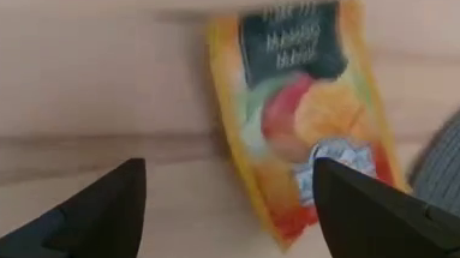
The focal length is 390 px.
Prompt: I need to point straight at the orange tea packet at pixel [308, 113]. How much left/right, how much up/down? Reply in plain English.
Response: 0.03 m to the right and 0.01 m up to line up with the orange tea packet at pixel [308, 113].

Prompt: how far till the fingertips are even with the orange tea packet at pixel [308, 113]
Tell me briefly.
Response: 0.03 m more.

